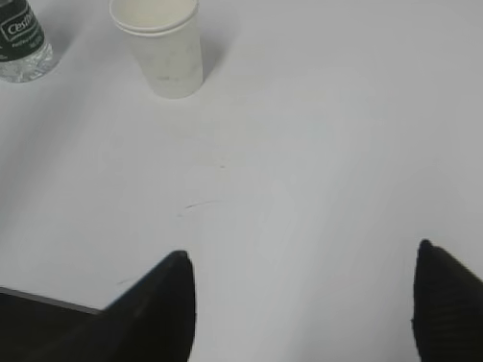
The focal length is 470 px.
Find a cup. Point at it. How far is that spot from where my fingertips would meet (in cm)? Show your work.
Where the fingertips would meet: pixel (304, 279), depth ≈ 12.1 cm
Cup: pixel (161, 37), depth ≈ 39.0 cm
Ahead = object depth − fingertip depth = 39.0 − 12.1 = 26.9 cm
Right of the fingertips ≈ -12.0 cm
Down from the fingertips ≈ -14.3 cm
Total distance = √(ahead² + right² + down²) = √(26.9² + (-12.0)² + (-14.3)²) = 32.7 cm
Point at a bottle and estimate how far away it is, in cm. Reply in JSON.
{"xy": [19, 39], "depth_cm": 44.5}
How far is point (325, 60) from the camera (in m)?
0.503
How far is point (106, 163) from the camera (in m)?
0.419
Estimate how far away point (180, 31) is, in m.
0.395
